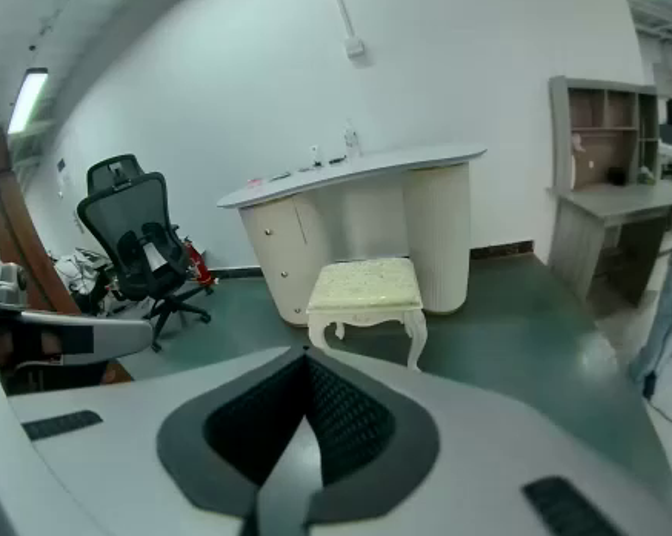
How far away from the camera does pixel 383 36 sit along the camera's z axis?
811 millimetres

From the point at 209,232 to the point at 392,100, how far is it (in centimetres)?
152.1

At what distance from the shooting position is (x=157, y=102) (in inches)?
43.04

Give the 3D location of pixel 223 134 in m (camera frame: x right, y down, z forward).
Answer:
(-0.682, -0.820, 1.176)

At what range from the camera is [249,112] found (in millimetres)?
1092

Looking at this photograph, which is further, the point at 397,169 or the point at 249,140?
the point at 249,140

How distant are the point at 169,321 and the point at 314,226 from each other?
1341mm

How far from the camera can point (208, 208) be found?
147.9cm

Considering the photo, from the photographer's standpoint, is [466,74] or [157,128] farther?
[157,128]

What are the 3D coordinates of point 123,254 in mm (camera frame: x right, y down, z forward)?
(-1151, -42, 963)

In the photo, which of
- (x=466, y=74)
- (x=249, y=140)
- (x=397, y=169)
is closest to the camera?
(x=397, y=169)

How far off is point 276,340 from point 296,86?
1364mm

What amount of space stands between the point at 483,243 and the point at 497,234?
0.329 ft

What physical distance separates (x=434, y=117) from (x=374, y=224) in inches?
26.92

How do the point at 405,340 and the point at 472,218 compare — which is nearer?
the point at 405,340

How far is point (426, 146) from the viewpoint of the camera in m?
1.051

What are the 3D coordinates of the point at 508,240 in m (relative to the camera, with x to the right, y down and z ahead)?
(1.068, -0.142, 1.287)

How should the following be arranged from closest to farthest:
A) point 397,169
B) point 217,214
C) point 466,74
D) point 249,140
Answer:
point 397,169 < point 466,74 < point 249,140 < point 217,214

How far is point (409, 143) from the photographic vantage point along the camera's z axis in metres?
1.085

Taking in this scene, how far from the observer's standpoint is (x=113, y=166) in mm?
776

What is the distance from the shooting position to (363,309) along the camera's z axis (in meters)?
0.695

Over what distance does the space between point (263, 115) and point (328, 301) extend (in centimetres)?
109.9

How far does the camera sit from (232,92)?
3.400ft
